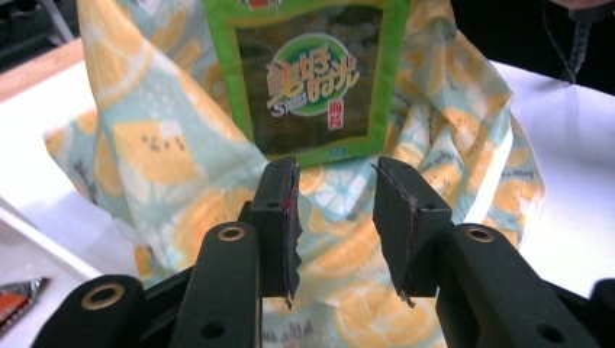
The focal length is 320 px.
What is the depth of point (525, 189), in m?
0.219
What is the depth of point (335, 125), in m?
0.211
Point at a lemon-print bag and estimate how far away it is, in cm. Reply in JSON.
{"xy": [157, 157], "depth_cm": 10.4}
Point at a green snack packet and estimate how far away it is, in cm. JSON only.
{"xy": [308, 52], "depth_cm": 17.2}
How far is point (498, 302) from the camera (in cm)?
4.6
